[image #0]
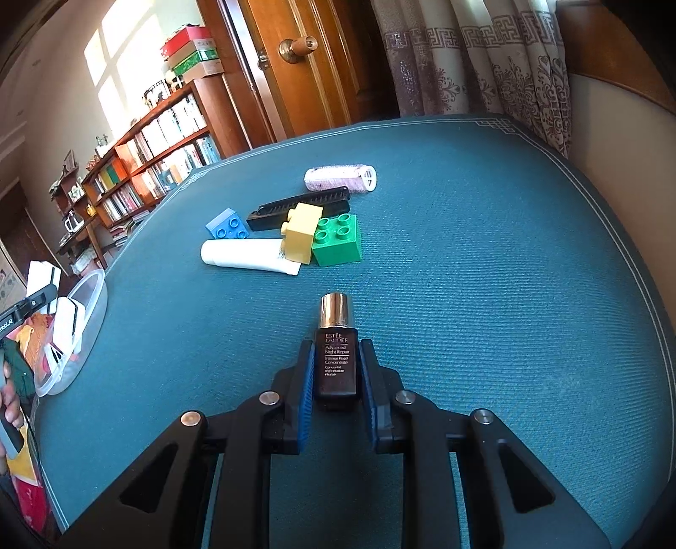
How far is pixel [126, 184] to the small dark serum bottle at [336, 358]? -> 82.1 in
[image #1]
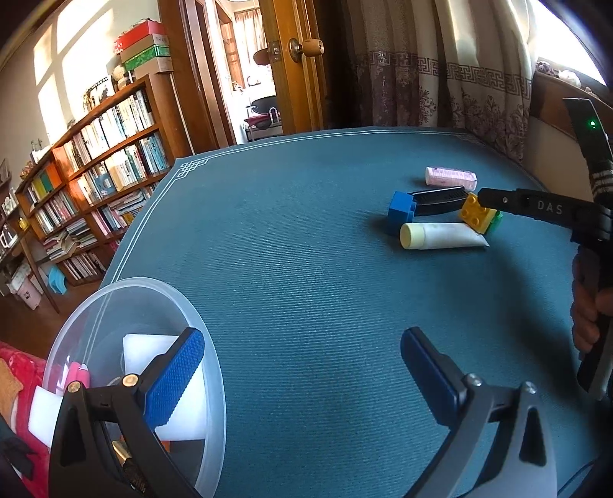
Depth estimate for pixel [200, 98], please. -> 35.9 in
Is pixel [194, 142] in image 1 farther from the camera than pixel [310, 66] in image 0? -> yes
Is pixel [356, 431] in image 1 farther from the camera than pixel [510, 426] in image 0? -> yes
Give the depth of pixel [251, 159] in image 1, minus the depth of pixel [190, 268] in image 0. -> 6.0 in
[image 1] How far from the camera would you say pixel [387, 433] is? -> 4.2 in
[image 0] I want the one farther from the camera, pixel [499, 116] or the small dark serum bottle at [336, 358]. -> pixel [499, 116]
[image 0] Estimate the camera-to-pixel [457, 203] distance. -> 7.8 in
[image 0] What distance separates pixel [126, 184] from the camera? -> 52.7 in
